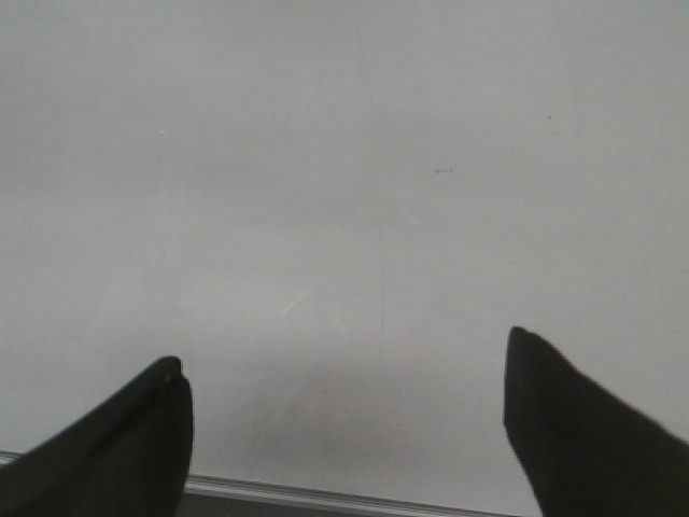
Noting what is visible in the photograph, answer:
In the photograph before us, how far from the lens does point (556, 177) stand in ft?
0.88

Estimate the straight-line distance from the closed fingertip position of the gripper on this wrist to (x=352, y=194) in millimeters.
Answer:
171

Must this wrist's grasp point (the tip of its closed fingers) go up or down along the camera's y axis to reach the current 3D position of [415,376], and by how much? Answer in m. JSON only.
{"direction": "down", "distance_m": 0.048}

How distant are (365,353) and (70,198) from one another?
188 millimetres

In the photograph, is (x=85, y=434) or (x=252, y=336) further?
(x=252, y=336)

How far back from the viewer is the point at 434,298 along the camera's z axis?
30.1cm

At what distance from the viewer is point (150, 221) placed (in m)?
0.29

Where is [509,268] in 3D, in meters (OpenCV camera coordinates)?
(0.092, 0.012, 0.290)

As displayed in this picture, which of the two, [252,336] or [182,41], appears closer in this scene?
[182,41]

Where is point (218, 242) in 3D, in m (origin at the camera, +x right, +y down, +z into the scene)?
(-0.069, -0.002, 0.296)

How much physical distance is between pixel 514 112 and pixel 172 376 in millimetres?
211

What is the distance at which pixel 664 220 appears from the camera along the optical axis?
27.5cm

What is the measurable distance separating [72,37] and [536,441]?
0.26m

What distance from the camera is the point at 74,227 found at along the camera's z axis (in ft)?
0.98

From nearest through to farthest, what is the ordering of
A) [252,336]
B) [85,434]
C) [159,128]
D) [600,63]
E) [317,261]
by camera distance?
1. [85,434]
2. [600,63]
3. [159,128]
4. [317,261]
5. [252,336]

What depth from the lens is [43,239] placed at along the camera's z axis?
0.30 m

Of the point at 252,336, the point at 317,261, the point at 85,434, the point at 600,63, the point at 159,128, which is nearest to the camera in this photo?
the point at 85,434

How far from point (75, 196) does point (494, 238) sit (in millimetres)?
227

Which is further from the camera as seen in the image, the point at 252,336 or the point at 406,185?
the point at 252,336

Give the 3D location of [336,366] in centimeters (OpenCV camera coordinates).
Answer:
(-0.3, 7.4, 32.8)

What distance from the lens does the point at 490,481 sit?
0.36m

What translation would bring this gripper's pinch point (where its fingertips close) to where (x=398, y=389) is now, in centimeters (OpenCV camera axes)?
(3.3, 5.7, 21.6)

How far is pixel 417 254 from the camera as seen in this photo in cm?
28.9

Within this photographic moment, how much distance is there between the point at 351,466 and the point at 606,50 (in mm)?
293

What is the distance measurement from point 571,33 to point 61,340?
0.33m

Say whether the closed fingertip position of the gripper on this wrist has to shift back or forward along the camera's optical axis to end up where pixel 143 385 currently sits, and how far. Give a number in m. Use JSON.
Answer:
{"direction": "back", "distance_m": 0.019}

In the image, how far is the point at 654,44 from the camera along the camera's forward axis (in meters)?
0.24
